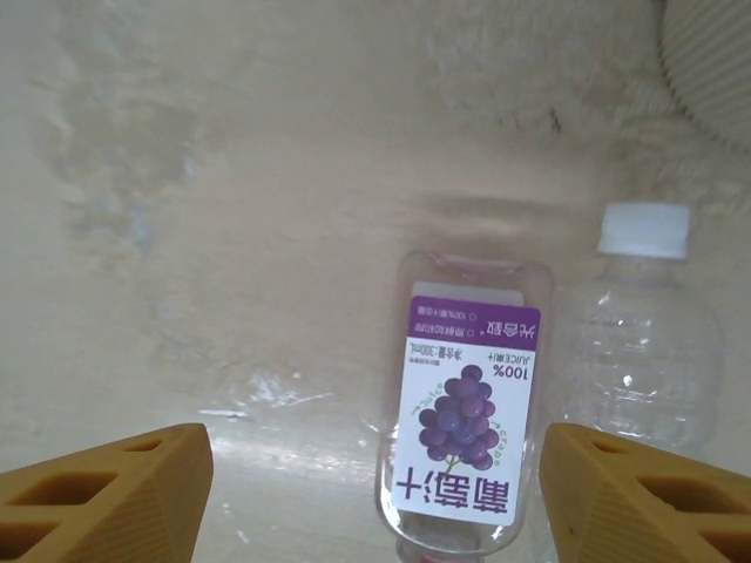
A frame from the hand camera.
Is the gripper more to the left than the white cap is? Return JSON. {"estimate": true}
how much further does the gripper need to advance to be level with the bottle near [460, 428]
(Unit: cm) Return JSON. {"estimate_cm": 7.5}
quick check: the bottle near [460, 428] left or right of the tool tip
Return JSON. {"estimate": "right"}
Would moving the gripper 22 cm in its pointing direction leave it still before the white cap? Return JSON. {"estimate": false}
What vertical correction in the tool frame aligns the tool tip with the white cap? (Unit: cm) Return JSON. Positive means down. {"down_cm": -1.0}
